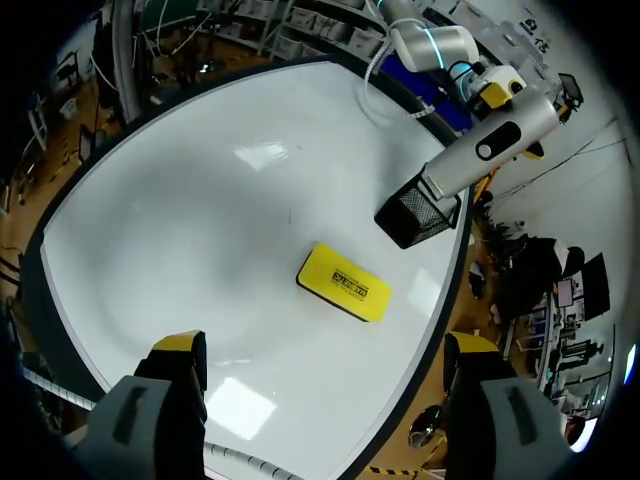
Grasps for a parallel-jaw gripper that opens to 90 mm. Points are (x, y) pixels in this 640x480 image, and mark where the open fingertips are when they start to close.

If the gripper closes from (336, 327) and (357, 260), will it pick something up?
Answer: Yes

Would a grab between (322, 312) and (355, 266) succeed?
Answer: Yes

